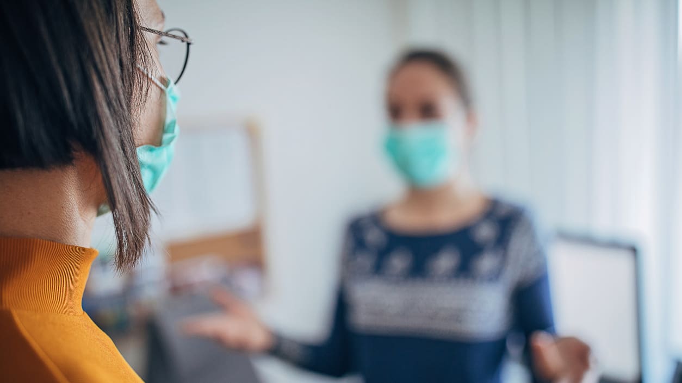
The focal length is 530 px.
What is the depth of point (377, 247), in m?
0.890
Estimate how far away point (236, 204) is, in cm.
125.1
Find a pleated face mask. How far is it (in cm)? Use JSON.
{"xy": [161, 152], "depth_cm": 47.6}
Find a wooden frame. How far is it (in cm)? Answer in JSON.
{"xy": [236, 239], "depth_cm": 125.9}
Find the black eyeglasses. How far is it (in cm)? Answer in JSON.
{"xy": [172, 50], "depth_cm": 57.0}
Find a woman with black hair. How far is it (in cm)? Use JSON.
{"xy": [428, 263], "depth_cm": 84.3}
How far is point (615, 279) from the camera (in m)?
0.882
